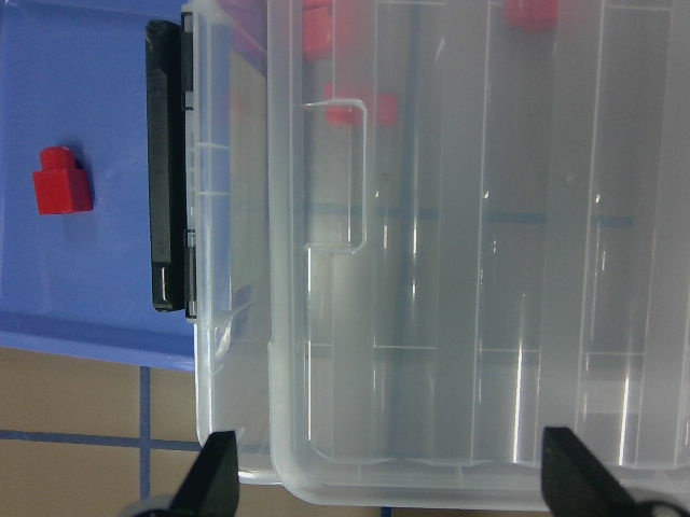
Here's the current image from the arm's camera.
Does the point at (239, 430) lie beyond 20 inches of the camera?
No.

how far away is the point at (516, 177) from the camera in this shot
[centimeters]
About 44.0 centimeters from the camera.

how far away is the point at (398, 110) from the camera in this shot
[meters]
0.433 meters or so.

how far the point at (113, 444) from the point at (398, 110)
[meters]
Around 0.416 meters, point to point.

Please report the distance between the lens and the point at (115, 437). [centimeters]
About 48.5 centimeters from the camera.

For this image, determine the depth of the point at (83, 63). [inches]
Somewhere near 17.3 inches.

